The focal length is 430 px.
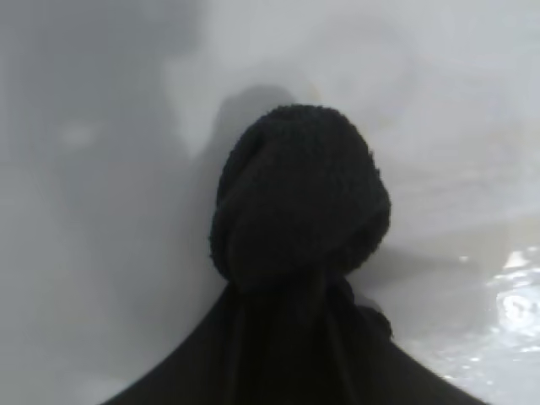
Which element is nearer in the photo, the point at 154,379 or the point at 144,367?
the point at 154,379

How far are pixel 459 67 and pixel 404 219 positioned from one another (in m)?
0.047

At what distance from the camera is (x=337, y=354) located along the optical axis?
7.5 centimetres

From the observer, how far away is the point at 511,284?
0.131 metres

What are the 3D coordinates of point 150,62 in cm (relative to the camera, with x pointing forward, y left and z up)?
(13.7, 3.8, 4.1)

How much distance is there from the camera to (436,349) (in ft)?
0.431

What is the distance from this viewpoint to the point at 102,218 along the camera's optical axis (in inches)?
5.50

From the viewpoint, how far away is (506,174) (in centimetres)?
13.0

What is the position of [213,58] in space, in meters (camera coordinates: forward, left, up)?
(0.135, 0.019, 0.042)

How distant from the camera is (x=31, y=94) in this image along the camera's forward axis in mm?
141

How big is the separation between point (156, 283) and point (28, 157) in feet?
0.191

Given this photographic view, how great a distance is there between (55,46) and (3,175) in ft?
0.146

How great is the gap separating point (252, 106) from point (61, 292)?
0.086 metres

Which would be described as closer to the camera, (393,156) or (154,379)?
(154,379)

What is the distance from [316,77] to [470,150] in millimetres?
51

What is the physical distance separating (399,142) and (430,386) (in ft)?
0.267

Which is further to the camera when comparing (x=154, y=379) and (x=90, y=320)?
(x=90, y=320)

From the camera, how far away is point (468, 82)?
128 mm

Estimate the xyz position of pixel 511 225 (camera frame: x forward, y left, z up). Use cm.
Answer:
(13.1, -7.1, -1.0)

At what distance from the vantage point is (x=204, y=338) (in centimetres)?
7.9

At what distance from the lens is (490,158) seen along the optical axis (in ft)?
0.426
